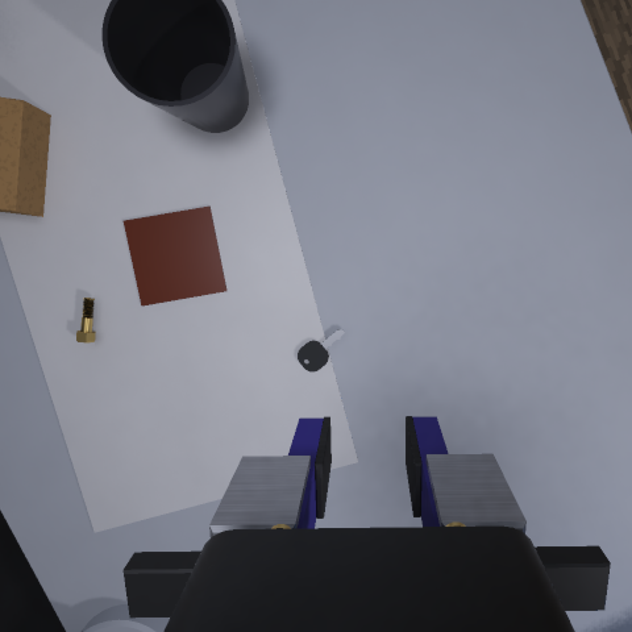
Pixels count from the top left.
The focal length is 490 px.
Prompt: In the end effector frame, what up/down move lines me up with the tile near (x=175, y=256), in cm?
Response: 3.2 centimeters up in the tool frame.

Prompt: If the hand keeps moving straight where it points, how far until the fingertips are level with the tile near (x=175, y=256), in cm?
Response: 24.3 centimeters from the fingertips.

Prompt: Vertical misalignment, gripper frame, to the cup: how much and which way, in cm?
Response: It's 17.5 centimeters up.

Prompt: How much lateral travel brings the tool tip in line with the tile near (x=175, y=256), in cm?
Response: It's 15.0 centimeters left.

Prompt: How far are the fingers' ends from the key near (x=317, y=352), in cm?
Response: About 24.0 centimeters straight-line.

Prompt: Q: how far are the fingertips from the bolt, in cm?
Response: 31.3 centimeters, roughly.

Prompt: How far does the cup sit to either side of the jaws, in cm?
Response: From here, 13.5 centimeters left.

